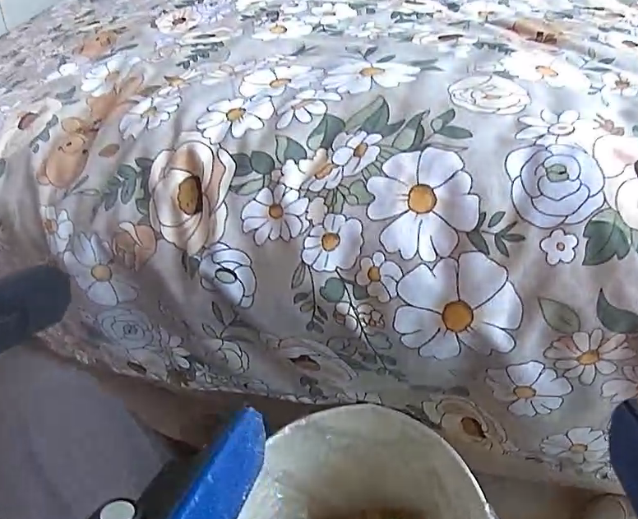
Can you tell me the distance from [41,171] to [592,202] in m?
0.477

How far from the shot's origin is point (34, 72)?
0.644m

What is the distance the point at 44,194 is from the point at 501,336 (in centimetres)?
42.0

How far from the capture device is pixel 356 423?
493mm

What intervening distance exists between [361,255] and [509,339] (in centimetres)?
11.0

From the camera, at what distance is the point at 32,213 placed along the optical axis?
1.448ft

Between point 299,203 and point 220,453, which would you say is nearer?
point 220,453

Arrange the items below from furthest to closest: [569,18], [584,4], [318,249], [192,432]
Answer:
[192,432] → [584,4] → [569,18] → [318,249]

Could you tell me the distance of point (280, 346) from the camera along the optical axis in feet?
1.313

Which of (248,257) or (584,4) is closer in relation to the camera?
(248,257)

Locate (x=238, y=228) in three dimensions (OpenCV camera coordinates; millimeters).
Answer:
(-60, -23, 366)

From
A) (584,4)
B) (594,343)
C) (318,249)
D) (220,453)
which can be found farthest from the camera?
(584,4)

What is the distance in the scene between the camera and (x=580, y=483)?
415mm

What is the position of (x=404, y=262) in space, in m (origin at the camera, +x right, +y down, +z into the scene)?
(0.054, 0.002, 0.318)

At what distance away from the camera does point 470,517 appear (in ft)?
1.301

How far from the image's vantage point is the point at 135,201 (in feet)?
1.308

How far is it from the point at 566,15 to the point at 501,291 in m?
0.489

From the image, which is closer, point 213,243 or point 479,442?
point 213,243

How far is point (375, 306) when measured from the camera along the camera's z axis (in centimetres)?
33.2

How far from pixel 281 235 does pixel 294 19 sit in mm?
385

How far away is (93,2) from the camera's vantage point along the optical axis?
103.8 centimetres

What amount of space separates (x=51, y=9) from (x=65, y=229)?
1042 millimetres

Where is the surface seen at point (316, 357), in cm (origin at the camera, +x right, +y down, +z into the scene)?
(-0.3, 7.7, 39.7)
